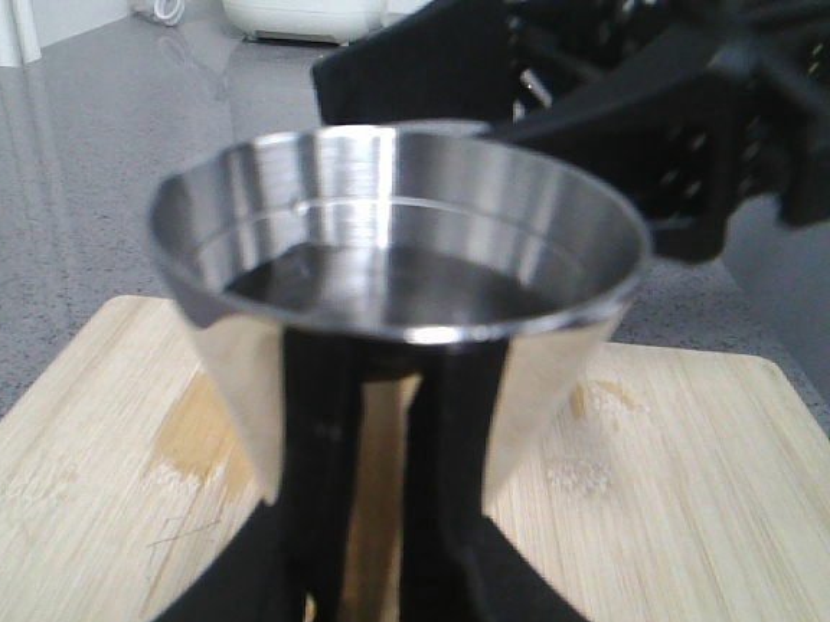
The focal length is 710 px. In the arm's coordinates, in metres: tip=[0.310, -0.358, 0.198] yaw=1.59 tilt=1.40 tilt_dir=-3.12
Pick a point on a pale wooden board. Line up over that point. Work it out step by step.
Pale wooden board: at (667, 503)
Spot straight below the gripper: (367, 518)
Offset right in the image: about 0.091 m
Offset up in the image: about 0.072 m
Image right, in the arm's axes = (cos(yaw), sin(yaw)) = (cos(1.59), sin(1.59)) = (-0.019, 1.000)
Image up, in the arm's axes = (-sin(yaw), cos(yaw)) = (-1.000, -0.019)
Move = offset right * image right + offset up * image up = 0.091 * (-0.019, 1.000) + 0.072 * (-1.000, -0.019) = (-0.074, 0.090) m
New position = tip + move = (0.310, -0.358) + (-0.074, 0.090) = (0.236, -0.268) m
Length of the move = sqrt((-0.074)^2 + 0.090^2) = 0.117 m
Lined up before moving (within 0.02 m)? 0.117 >= 0.02, so no
